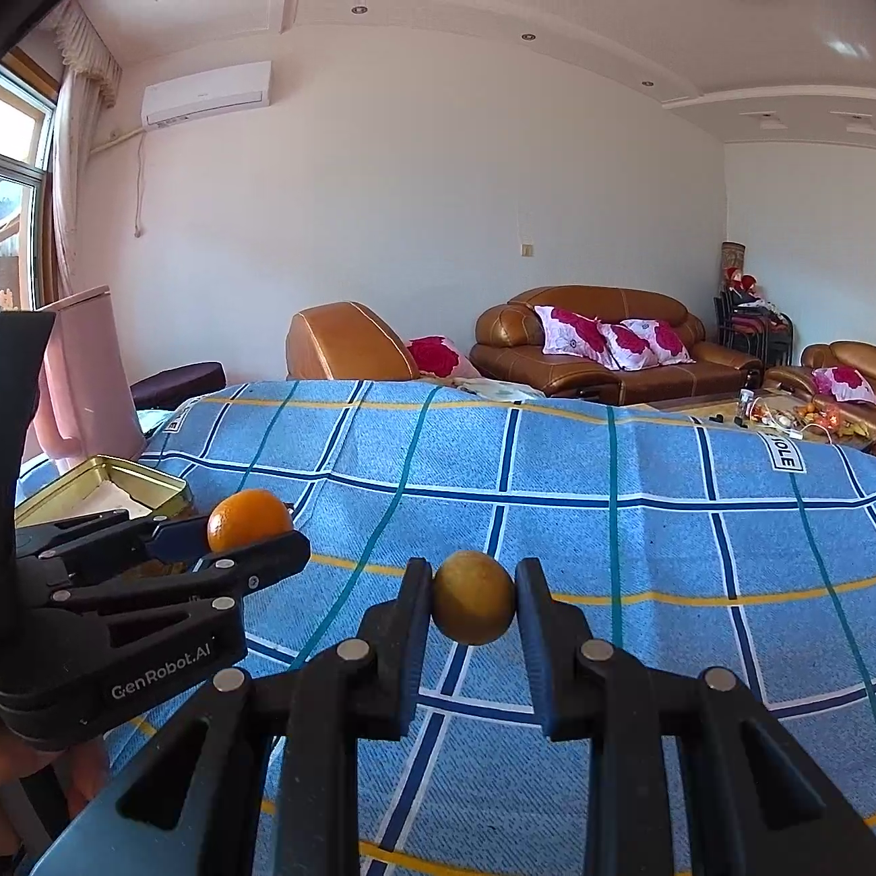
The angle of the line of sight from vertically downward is 65°.
